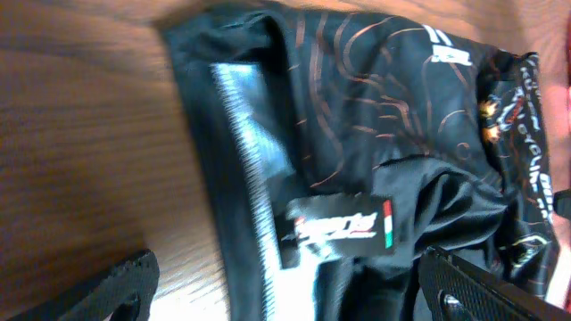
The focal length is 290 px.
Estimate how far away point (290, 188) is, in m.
0.12
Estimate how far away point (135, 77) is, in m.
0.09
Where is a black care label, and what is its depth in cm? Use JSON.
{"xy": [337, 224], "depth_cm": 12.4}
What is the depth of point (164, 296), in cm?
9.8
